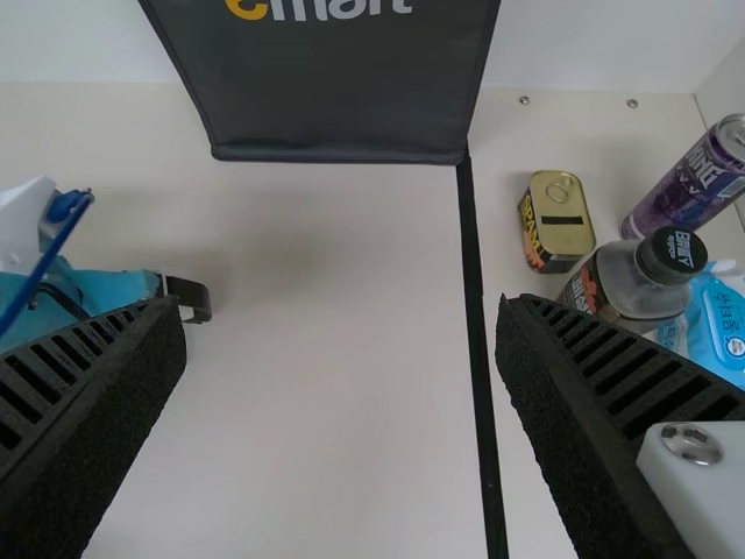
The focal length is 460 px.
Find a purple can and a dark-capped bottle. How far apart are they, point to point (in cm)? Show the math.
Purple can: pixel (693, 175), depth ≈ 40.6 cm
Dark-capped bottle: pixel (639, 281), depth ≈ 34.1 cm
Gap in the image plane ≈ 12.9 cm
Depth gap = 40.6 − 34.1 = 6.5 cm
Distance = √(gap in the image plane² + depth gap²) = √(12.9² + 6.5²) = 14.4 cm
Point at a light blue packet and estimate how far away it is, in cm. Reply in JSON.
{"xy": [722, 326], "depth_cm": 37.4}
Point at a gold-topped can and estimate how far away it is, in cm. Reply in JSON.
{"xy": [558, 223], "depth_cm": 46.5}
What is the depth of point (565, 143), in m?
0.56
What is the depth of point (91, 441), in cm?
7.3
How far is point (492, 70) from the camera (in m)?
0.58
